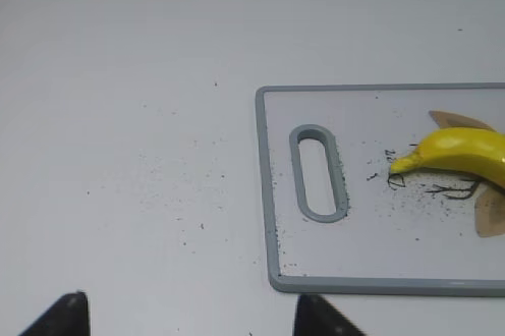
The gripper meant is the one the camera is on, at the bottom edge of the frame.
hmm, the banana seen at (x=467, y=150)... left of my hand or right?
right

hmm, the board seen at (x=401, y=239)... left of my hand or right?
right

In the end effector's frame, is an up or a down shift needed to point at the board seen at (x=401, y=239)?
down

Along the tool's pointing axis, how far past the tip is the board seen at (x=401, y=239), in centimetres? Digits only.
24.7

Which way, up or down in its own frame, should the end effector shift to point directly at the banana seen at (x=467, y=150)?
down

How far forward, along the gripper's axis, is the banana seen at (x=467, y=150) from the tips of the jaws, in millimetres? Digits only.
289

